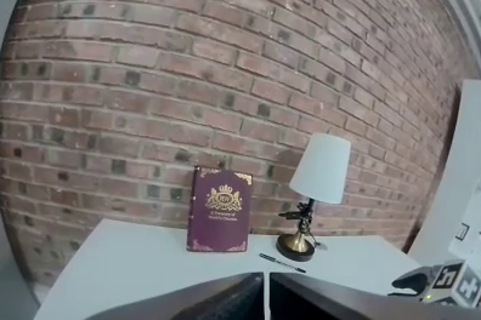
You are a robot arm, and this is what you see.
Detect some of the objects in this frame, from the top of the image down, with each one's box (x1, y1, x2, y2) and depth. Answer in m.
- white table lamp: [277, 133, 351, 262], 0.465 m
- purple book: [187, 166, 253, 252], 0.474 m

